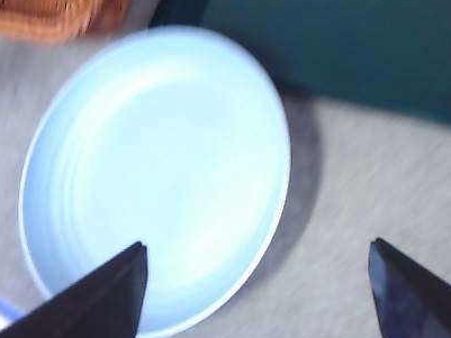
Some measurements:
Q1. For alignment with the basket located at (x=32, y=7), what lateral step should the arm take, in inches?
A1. Left 7.5 in

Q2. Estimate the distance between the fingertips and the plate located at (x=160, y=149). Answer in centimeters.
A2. 23.2 cm

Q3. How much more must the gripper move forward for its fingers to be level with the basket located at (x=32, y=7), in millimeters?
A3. 338 mm

